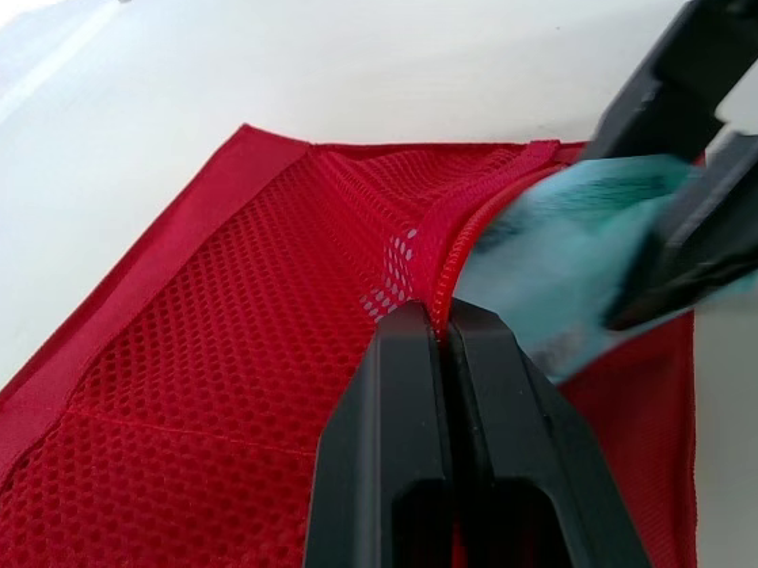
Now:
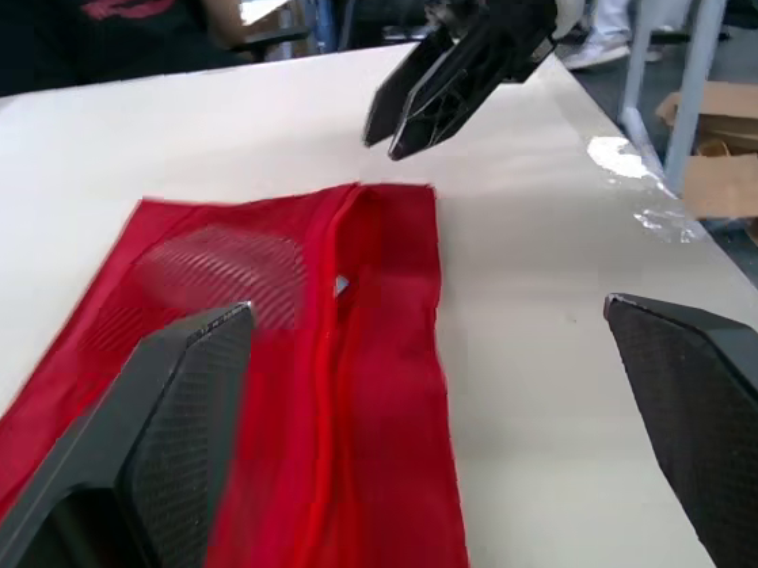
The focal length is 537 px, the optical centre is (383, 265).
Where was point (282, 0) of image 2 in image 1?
out of view
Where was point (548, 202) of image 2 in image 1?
out of view
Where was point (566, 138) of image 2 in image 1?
out of view
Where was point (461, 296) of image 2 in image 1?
hidden
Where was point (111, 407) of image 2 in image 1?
on the gripper
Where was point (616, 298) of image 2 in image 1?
on the gripper
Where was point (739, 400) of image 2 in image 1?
on the gripper
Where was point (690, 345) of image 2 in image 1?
on the gripper
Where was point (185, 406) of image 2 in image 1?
on the gripper
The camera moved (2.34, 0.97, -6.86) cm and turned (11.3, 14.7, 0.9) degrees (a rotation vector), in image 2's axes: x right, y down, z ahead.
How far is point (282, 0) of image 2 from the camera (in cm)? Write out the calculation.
In image 1: out of view, so can't triangulate
Depth ~ 125.3 cm
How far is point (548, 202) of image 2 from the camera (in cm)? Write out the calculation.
In image 1: out of view, so can't triangulate
Depth ~ 28.4 cm
